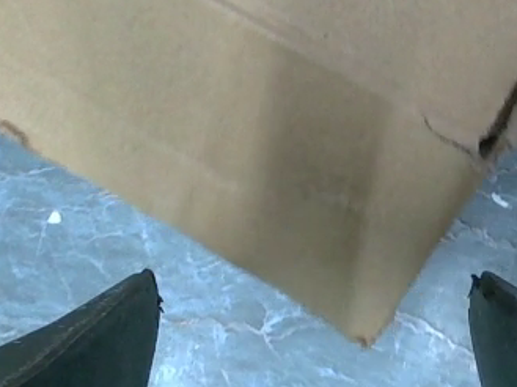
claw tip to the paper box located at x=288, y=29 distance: 6.4cm
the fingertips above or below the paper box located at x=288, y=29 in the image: below
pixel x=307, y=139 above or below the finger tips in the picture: above
